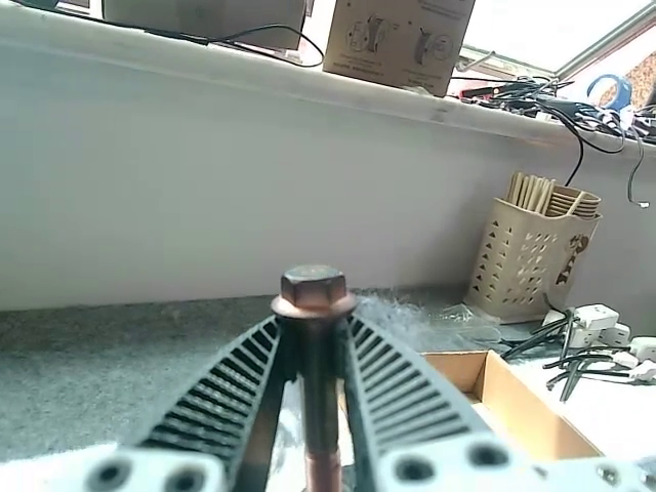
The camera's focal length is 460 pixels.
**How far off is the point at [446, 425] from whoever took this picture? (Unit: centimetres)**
about 8.0 cm

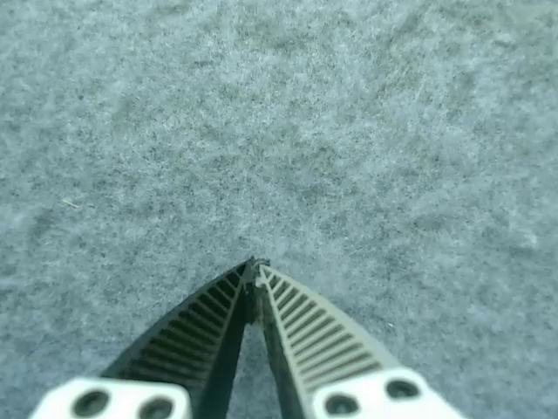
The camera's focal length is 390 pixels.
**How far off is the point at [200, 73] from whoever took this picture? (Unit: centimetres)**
about 14.6 cm

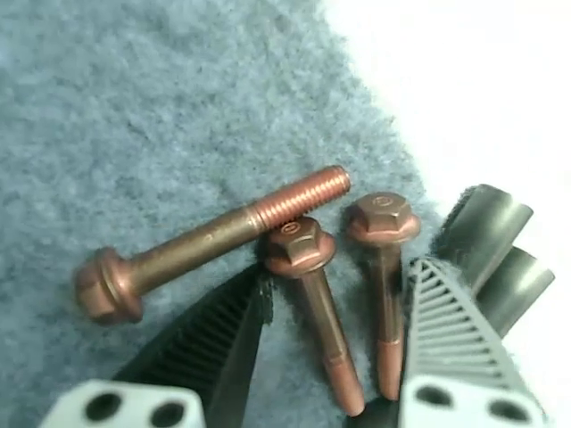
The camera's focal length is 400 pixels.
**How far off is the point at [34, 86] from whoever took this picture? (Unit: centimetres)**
about 9.2 cm

